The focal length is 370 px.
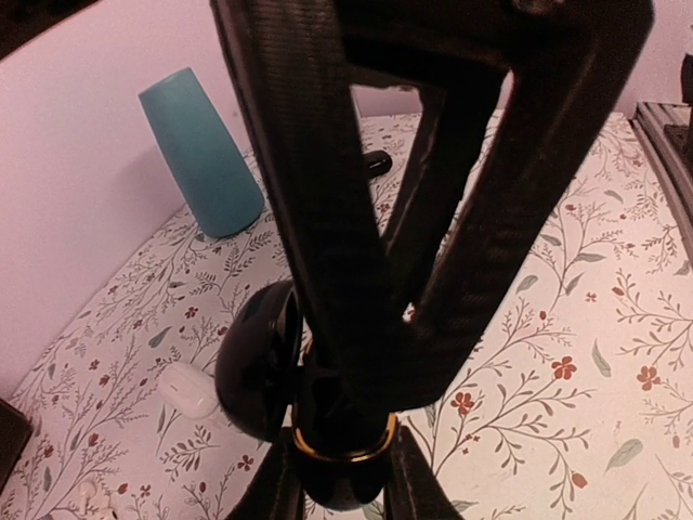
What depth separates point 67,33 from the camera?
37.0cm

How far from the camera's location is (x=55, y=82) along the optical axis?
37.6 cm

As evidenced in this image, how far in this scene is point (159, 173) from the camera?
56.2 centimetres

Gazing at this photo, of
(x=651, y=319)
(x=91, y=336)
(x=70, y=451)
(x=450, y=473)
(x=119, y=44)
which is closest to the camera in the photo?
(x=450, y=473)

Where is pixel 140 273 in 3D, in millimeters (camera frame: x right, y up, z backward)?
(-288, -26, -471)

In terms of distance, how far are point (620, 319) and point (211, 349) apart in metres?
0.34

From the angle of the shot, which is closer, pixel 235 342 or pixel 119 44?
pixel 235 342

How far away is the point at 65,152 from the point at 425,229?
0.55 metres

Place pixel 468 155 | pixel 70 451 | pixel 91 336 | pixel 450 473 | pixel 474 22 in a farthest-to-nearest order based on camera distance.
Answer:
pixel 91 336, pixel 70 451, pixel 450 473, pixel 468 155, pixel 474 22

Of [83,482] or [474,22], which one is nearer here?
[474,22]

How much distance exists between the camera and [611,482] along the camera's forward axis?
0.14m

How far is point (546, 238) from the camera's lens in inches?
11.95

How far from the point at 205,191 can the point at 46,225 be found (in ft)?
0.82

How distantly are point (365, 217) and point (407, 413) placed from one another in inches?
8.35

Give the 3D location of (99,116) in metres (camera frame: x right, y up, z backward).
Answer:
(-0.369, 0.209, -0.449)

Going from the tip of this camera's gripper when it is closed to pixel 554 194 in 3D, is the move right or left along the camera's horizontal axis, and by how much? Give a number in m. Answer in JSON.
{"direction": "right", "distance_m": 0.031}

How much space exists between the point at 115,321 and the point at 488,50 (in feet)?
1.59

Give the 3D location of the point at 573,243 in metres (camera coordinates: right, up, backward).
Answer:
(0.206, 0.011, -0.288)

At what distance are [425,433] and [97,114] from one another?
58.3cm

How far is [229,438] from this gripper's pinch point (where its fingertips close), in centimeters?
19.1

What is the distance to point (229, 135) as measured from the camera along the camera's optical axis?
43.0 cm

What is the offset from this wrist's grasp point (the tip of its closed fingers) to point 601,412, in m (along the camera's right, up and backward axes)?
(0.160, -0.046, -0.083)

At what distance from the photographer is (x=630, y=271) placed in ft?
0.80

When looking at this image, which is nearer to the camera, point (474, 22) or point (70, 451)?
point (474, 22)

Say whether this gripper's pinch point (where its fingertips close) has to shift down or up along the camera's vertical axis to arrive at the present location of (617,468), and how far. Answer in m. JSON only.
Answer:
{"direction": "down", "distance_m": 0.070}

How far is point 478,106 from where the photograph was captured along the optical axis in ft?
0.21

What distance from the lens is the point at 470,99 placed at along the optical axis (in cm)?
6.4
